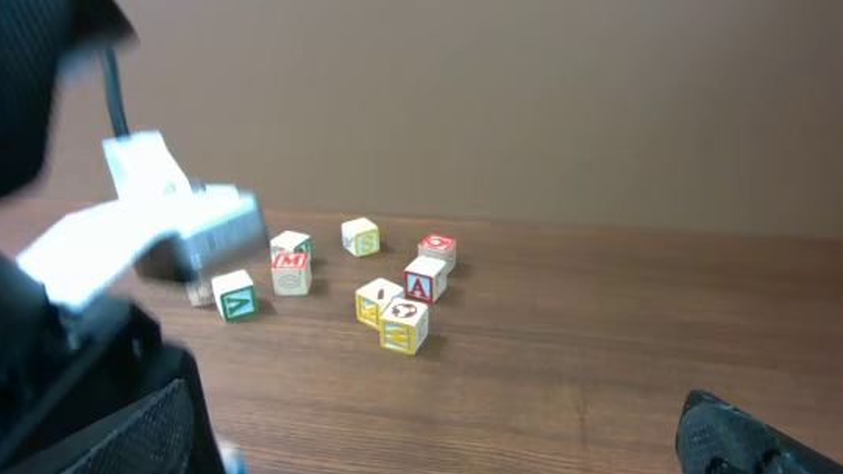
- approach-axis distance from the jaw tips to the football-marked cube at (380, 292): 296 mm
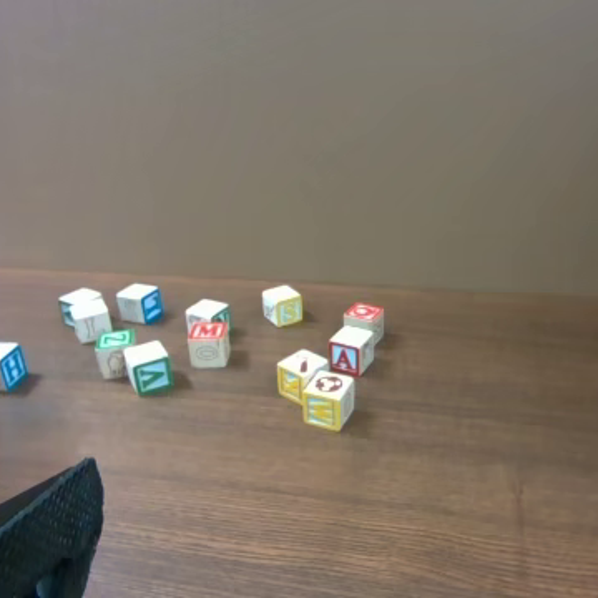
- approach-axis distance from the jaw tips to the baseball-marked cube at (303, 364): 296 mm
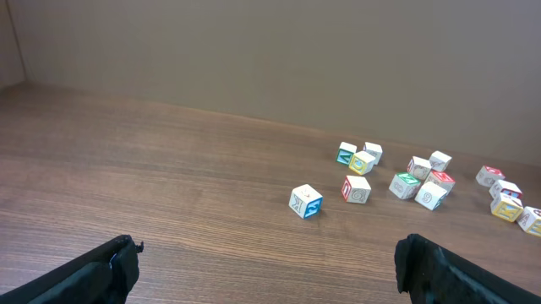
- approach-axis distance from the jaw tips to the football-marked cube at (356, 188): 266 mm
